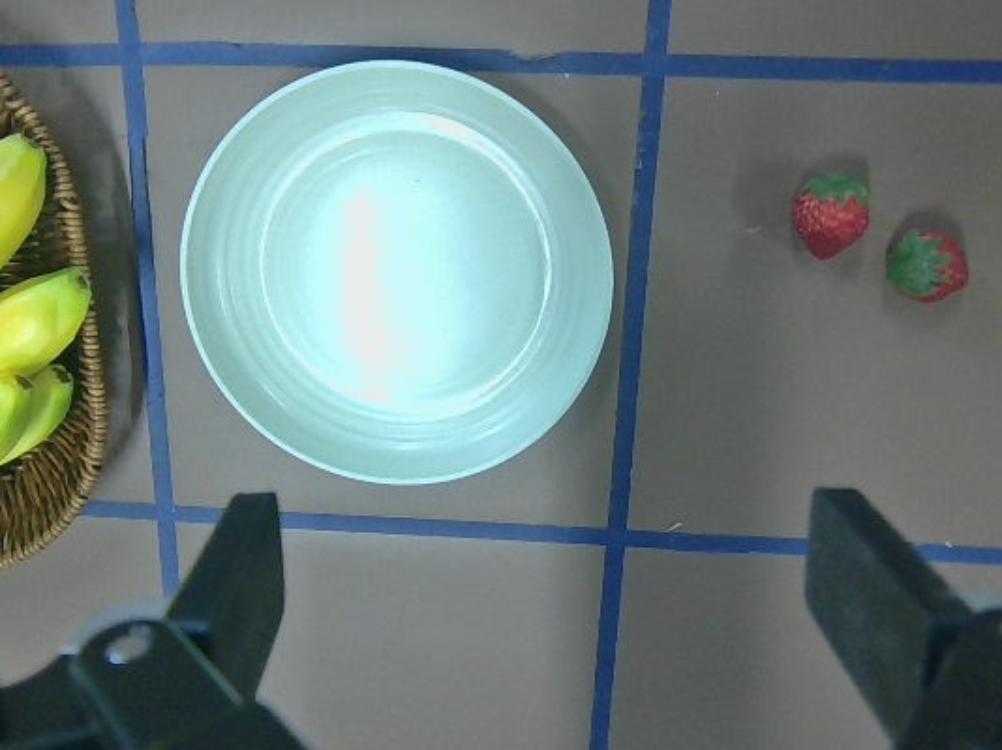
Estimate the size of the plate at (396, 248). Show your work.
Actual span ~ 19.6 cm
Opposite edges: (181, 271), (612, 271)
Span in the image = 612 - 181 = 431 px
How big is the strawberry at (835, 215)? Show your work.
Actual span ~ 3.3 cm
Opposite edges: (811, 178), (852, 241)
Span in the image = sqrt((852 - 811)**2 + (241 - 178)**2) = 75 px
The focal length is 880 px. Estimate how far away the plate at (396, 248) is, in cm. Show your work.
Distance = focal length * actual span / span in the image = 880 * 19.6 / 431 = 40.0 cm
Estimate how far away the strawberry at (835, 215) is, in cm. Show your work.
Distance = focal length * actual span / span in the image = 880 * 3.3 / 75 = 38.7 cm
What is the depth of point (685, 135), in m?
0.397
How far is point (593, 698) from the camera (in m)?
0.483
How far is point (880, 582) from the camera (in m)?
0.118
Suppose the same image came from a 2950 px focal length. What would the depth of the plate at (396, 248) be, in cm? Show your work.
Distance = focal length * actual span / span in the image = 2950 * 19.6 / 431 = 134.2 cm
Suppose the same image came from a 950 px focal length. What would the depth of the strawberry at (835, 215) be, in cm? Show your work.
Distance = focal length * actual span / span in the image = 950 * 3.3 / 75 = 41.8 cm
